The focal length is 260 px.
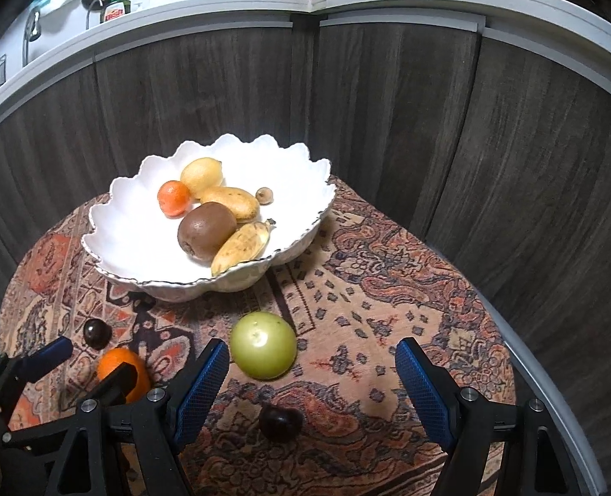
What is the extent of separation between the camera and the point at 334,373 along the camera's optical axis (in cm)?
17.6

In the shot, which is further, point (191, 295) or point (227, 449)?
point (191, 295)

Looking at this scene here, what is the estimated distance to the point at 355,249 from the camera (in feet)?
0.877

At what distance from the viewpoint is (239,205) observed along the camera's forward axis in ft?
0.895

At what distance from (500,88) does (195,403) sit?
0.350 m

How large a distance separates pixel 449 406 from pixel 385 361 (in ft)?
0.413

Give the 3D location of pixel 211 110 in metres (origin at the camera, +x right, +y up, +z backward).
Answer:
(-0.191, 0.283, -0.454)

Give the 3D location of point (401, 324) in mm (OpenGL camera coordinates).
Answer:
(82, -64, -206)

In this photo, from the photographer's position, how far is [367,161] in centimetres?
42.6

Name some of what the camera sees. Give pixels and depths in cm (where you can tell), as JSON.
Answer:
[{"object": "green round fruit", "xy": [263, 345], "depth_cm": 15.6}, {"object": "soap bottle", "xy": [116, 8]}]

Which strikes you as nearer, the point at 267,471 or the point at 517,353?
the point at 267,471

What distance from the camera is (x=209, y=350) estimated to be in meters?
0.099

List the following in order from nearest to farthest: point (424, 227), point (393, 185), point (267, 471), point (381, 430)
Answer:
point (267, 471)
point (381, 430)
point (424, 227)
point (393, 185)

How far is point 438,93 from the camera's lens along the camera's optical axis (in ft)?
0.826

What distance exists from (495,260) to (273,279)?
0.264 m

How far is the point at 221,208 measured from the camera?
24.2cm

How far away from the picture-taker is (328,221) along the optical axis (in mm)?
299

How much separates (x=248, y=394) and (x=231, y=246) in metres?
0.123
